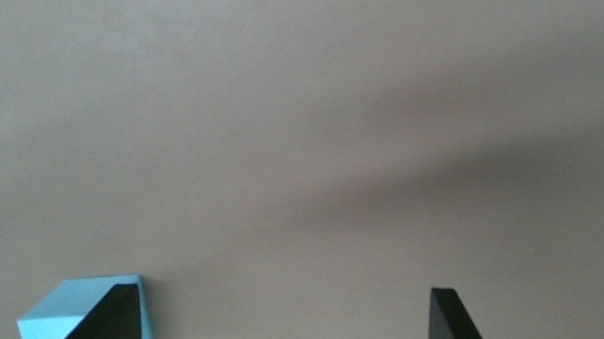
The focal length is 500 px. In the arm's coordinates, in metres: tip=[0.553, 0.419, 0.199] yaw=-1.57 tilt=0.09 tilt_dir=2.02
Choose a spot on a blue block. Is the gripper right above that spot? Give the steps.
Blue block: pixel (55, 316)
Where the gripper would land: (326, 157)
Gap right in the image ≈ -0.187 m
Gap up in the image ≈ -0.106 m
Image right, in the arm's axes = (cos(yaw), sin(yaw)) = (cos(-1.57), sin(-1.57)) = (0.001, -1.000)
Image up, in the arm's axes = (-sin(yaw), cos(yaw)) = (1.000, 0.001)
Move = gap right × image right + gap up × image up = -0.187 × (0.001, -1.000) + (-0.106) × (1.000, 0.001) = (-0.106, 0.187) m
New position = tip + move = (0.553, 0.419) + (-0.106, 0.187) = (0.447, 0.606) m
Length of the move = √((-0.106)² + 0.187²) = 0.215 m
Lined up (within 0.02 m)? 0.215 ≥ 0.02, so no
